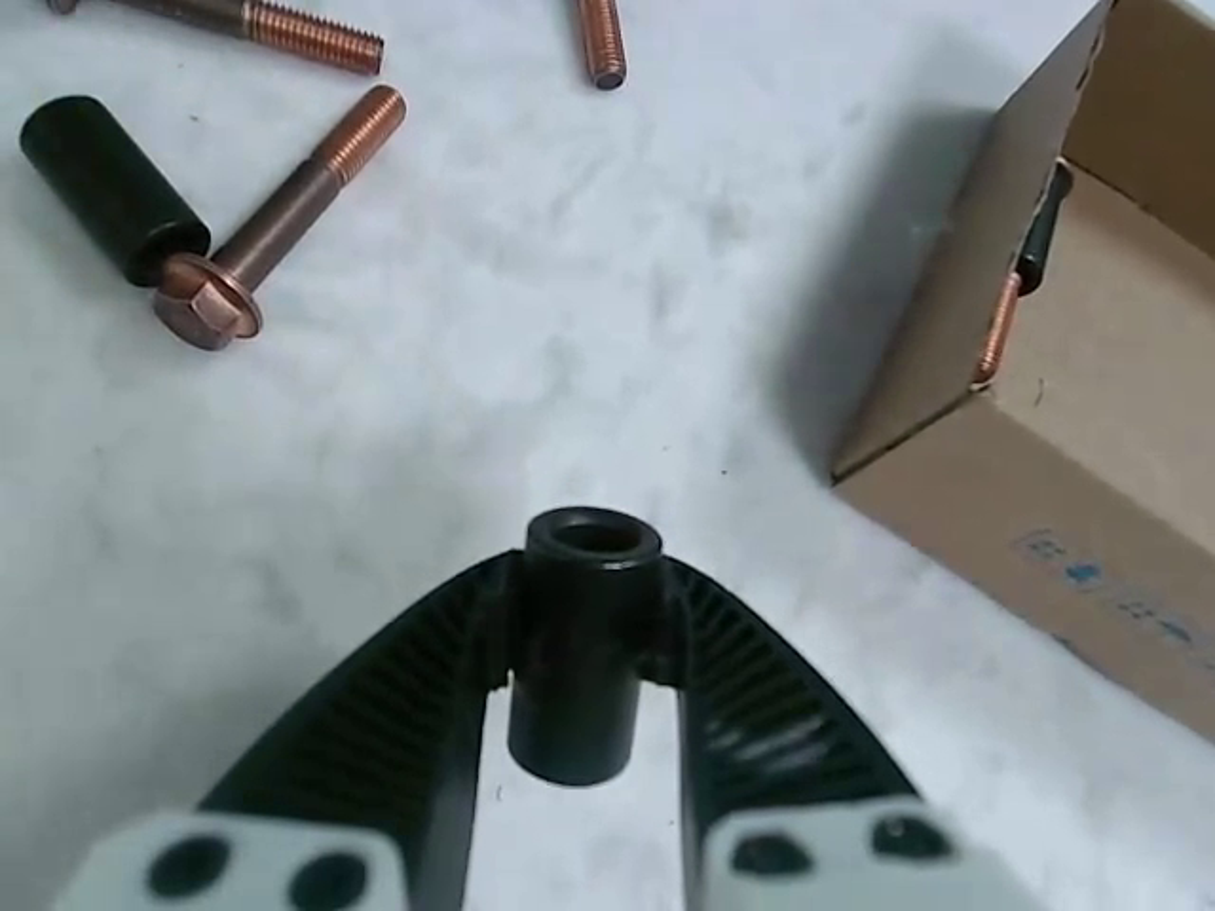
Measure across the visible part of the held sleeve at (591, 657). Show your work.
Actual size ≈ 4.1 cm
Opposite edges: (590, 785), (594, 509)
Apparent size = √((594 − 590)² + (785 − 509)²) = 276 px
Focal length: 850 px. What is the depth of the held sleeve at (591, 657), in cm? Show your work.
Depth = focal length × actual size / apparent size = 850 × 4.1 / 276 = 12.6 cm
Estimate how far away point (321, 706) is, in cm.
9.6
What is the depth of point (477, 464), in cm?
17.4
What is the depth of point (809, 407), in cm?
20.1
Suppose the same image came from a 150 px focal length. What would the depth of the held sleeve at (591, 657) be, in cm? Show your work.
Depth = focal length × actual size / apparent size = 150 × 4.1 / 276 = 2.2 cm
